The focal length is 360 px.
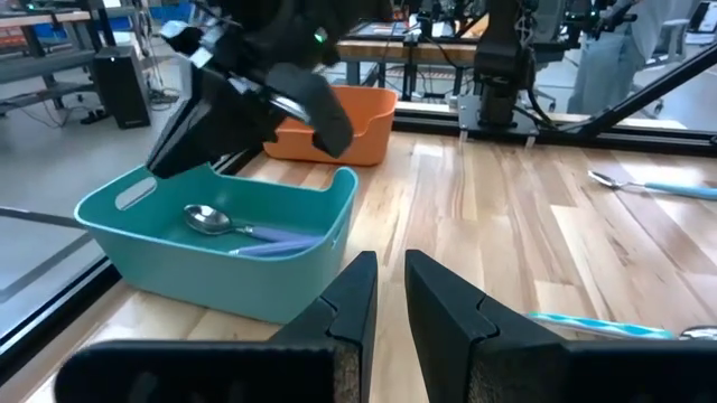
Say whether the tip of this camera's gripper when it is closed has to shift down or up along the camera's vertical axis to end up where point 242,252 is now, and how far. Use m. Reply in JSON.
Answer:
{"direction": "down", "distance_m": 0.026}

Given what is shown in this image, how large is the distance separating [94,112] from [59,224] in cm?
182.0

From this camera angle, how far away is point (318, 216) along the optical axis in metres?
0.363

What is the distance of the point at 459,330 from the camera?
6.5 cm

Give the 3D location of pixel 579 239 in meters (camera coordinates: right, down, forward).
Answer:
(0.232, 0.036, 0.382)

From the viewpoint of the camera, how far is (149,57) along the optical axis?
4469 mm

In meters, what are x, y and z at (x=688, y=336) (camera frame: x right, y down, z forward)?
(0.250, 0.100, 0.275)

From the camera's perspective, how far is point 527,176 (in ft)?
1.647

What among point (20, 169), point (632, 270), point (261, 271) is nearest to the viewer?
point (261, 271)

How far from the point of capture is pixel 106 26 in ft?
11.171

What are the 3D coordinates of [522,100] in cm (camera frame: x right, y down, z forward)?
(29.4, -19.1, 65.6)

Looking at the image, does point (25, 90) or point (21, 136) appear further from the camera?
point (25, 90)

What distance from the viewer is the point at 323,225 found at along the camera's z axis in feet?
1.198

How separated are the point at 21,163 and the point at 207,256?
3.155m

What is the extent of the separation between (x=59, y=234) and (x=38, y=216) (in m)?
0.267

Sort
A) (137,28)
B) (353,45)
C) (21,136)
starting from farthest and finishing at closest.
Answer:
(137,28), (21,136), (353,45)

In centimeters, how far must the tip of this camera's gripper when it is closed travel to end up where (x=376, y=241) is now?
26.7

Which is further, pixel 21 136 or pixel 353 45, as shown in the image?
pixel 21 136

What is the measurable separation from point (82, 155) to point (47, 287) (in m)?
1.497

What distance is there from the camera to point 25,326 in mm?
259

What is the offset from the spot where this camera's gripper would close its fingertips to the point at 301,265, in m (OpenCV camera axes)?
(-0.049, 0.021, 0.131)

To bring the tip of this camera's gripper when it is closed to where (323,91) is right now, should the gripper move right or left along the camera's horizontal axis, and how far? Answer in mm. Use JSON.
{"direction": "left", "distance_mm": 29}

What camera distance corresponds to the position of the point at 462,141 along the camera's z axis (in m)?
0.607

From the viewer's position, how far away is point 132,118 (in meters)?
3.079

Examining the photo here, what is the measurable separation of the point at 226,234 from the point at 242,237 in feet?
0.058

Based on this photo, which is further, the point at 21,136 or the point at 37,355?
the point at 21,136

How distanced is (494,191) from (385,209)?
14.9cm
